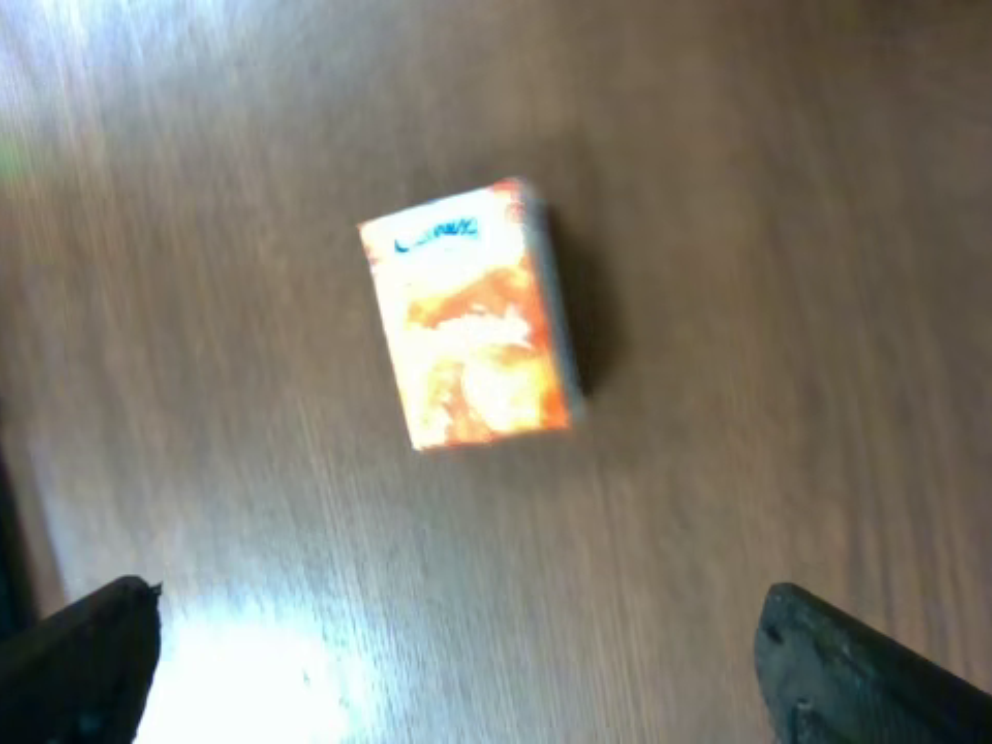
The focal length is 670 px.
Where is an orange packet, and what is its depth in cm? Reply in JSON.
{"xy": [457, 249], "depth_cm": 19.6}
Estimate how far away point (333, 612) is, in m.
0.254
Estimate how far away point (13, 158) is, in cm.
26.6
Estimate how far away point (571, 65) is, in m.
0.212
